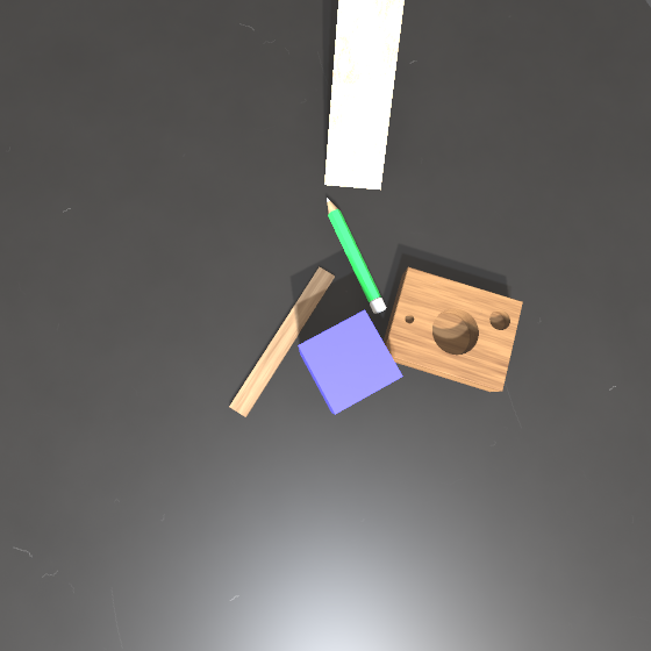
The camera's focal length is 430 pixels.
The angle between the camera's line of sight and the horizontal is 79 deg.
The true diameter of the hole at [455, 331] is 3.3 centimetres.
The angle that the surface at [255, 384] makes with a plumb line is 90 deg.
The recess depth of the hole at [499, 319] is 0.9 centimetres.
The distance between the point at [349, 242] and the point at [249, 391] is 13.1 centimetres.
